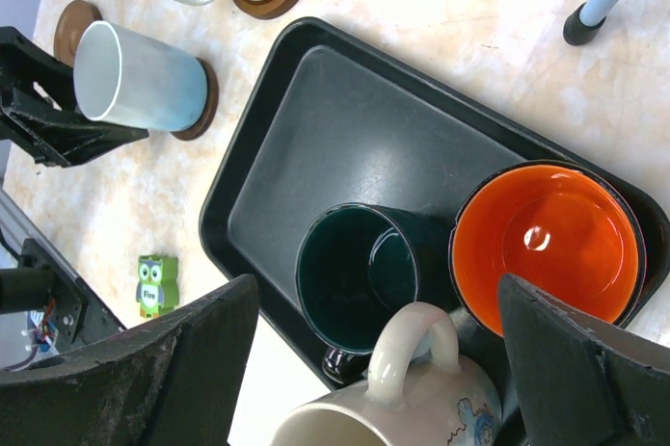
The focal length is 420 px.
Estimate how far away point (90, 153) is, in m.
0.428
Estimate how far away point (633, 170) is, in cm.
24.8
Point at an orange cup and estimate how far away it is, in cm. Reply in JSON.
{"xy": [549, 229], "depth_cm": 26.4}
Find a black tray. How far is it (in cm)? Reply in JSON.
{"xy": [359, 132], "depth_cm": 34.5}
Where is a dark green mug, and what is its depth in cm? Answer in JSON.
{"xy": [372, 255], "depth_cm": 32.3}
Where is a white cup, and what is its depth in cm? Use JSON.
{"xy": [140, 80], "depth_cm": 36.8}
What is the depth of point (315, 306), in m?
0.268
